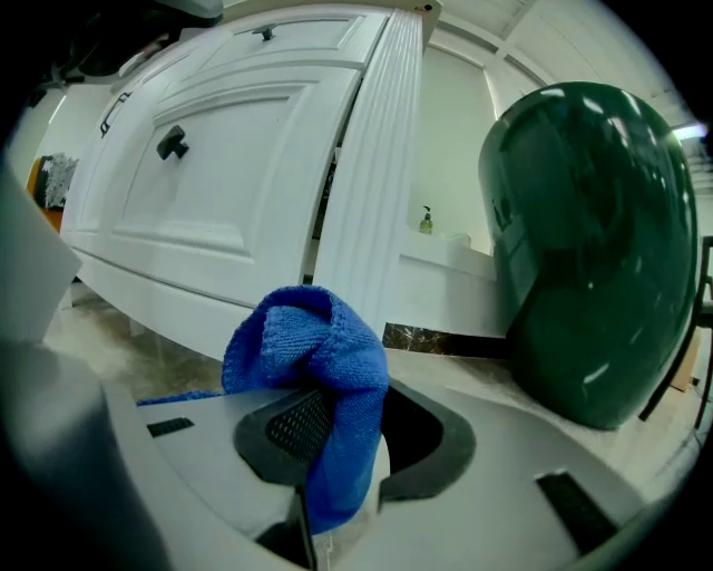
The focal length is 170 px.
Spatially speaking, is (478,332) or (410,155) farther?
(478,332)

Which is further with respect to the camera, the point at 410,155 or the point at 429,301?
the point at 429,301

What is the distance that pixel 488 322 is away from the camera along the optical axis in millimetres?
635

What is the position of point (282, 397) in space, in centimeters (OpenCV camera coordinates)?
(-3.3, 4.7, 6.2)

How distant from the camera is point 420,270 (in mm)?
604

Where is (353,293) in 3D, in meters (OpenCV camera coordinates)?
(-0.002, 0.002, 0.104)

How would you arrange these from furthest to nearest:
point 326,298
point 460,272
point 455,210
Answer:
point 455,210 → point 460,272 → point 326,298

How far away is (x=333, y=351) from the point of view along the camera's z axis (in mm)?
75

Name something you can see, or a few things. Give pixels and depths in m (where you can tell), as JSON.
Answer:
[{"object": "bin", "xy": [589, 244]}, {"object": "fluted post", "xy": [372, 167], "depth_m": 0.094}, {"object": "cloth", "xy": [313, 361], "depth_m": 0.075}]

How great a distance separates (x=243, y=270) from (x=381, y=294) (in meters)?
0.092

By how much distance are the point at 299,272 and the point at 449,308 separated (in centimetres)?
66.2

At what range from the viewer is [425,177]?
30.06 inches

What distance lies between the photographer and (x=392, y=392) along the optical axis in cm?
7.8

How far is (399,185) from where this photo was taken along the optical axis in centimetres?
9.6

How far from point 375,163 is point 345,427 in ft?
0.533

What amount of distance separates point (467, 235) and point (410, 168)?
2.347 ft

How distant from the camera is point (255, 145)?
9.1 centimetres

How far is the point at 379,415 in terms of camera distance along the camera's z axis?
0.083 m
